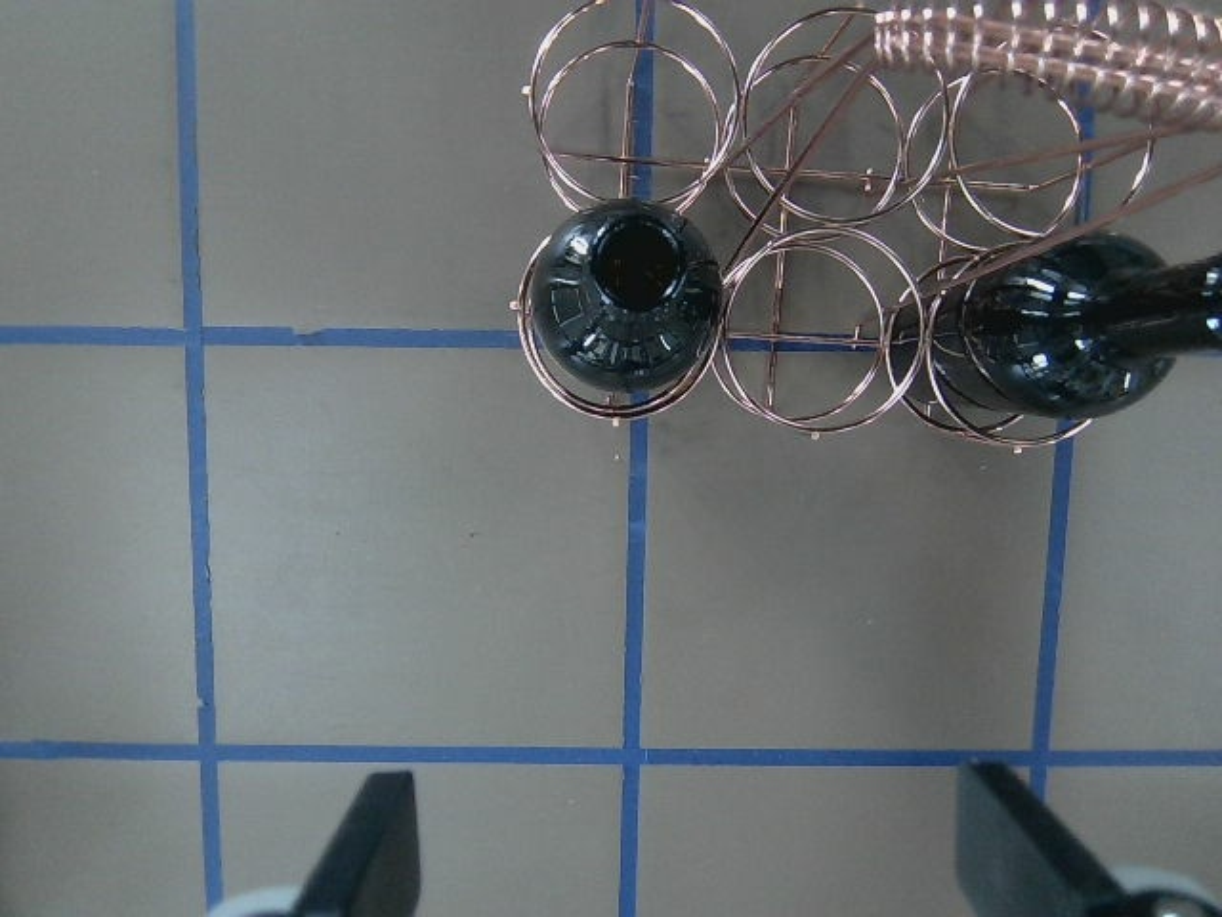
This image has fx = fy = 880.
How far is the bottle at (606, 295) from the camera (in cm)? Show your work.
Real size ≈ 7.0 cm
Endpoints: (531, 295), (720, 295)
Apparent size = 720 − 531 = 189 px
Depth = focal length × real size ÷ apparent size = 880 × 7.0 ÷ 189 = 32.6 cm
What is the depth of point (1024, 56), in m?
0.159
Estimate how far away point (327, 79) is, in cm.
46.7
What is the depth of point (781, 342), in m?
0.486
